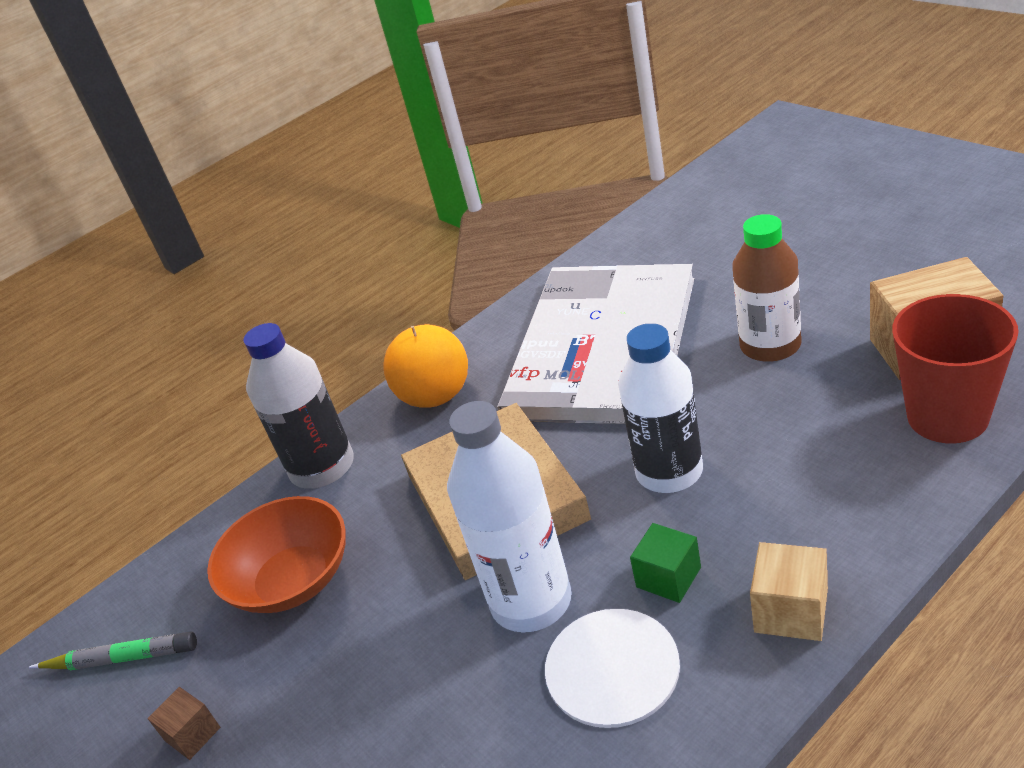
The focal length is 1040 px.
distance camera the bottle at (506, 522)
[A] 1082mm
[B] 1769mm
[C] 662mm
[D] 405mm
C
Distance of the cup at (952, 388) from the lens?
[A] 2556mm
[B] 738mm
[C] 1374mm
B
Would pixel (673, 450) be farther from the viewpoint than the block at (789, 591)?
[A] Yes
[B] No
A
